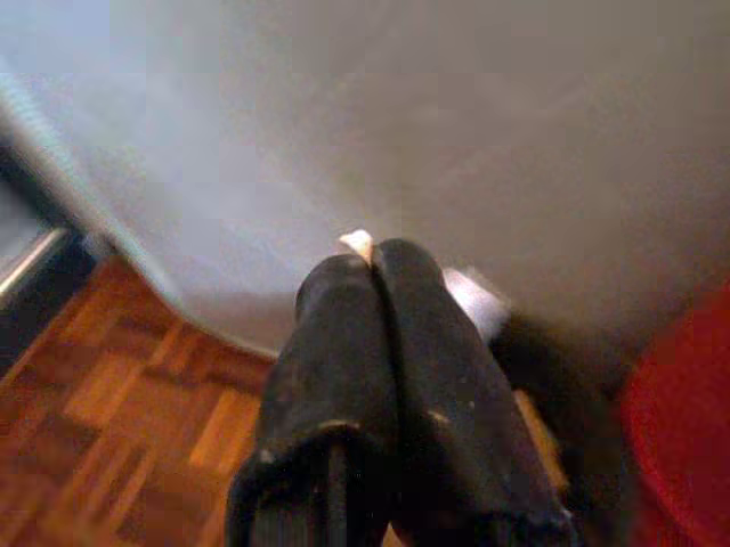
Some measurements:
Q1. If I'm looking through this camera, how far away is the surface at [543, 214]?
A1. 29.5 cm

Q2. Between the surface at [633, 116] and the surface at [113, 30], what's closest to the camera?
A2. the surface at [633, 116]

Q3. Guess how far the surface at [49, 462] is from the lens.
A3. 79.9 cm

Q4. Depth to the surface at [504, 124], please.
A4. 25.3 cm

Q5. Tell me the distance between the camera and the surface at [162, 38].
A5. 29.0 cm

Q6. How far off is the surface at [471, 174] from whoever took this picture?
A6. 29.0 cm

Q7. How far would I have to move to get from the surface at [633, 116] to the surface at [162, 38] in a straight line?
A7. 27.8 cm

